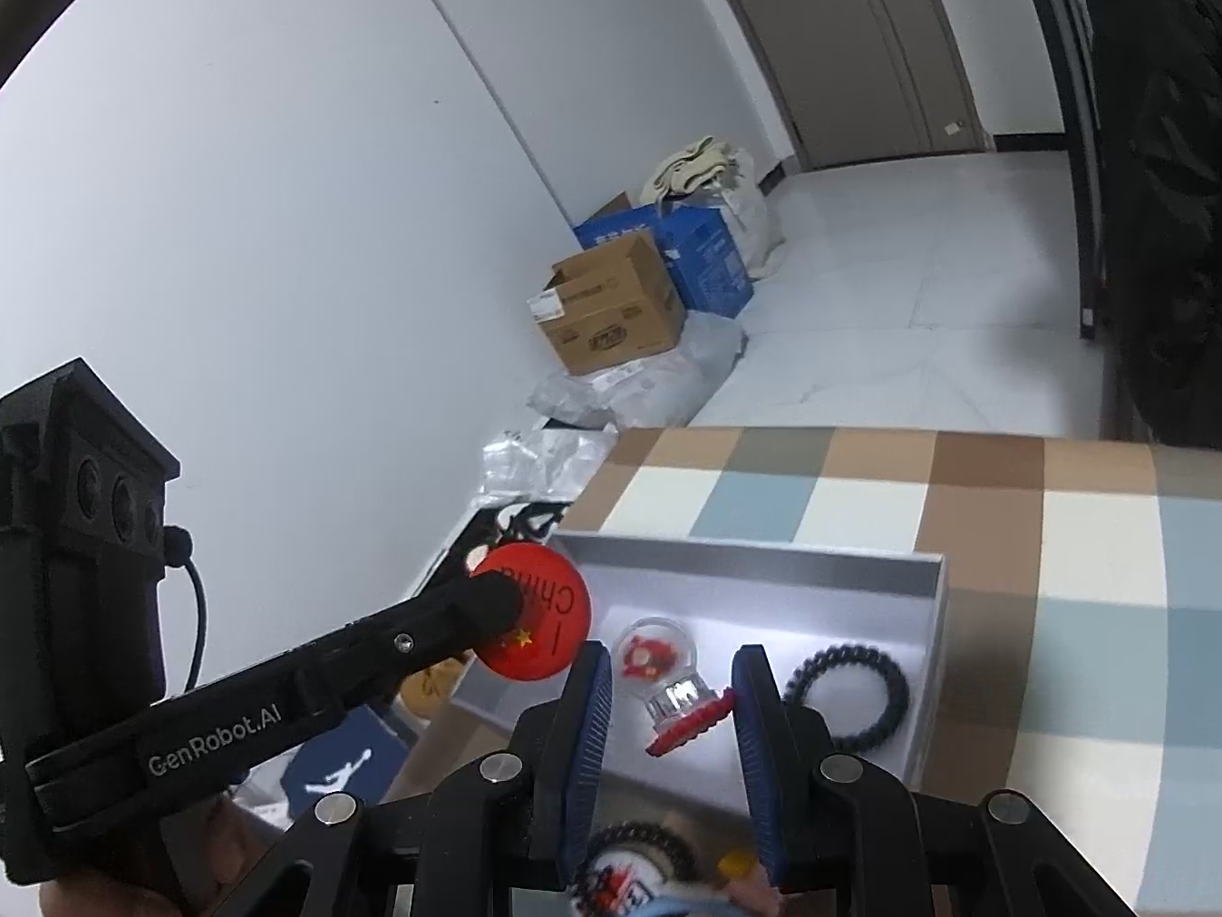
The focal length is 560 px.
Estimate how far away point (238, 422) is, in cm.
71.5
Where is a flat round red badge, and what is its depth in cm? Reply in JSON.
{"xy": [531, 615], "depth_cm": 16.6}
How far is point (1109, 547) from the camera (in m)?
0.196
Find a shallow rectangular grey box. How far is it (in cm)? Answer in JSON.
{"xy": [749, 561], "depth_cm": 22.1}
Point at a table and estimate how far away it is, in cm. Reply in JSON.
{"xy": [1112, 574], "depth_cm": 18.8}
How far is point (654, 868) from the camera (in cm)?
18.9
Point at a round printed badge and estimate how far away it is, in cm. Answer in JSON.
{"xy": [623, 873], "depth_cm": 19.0}
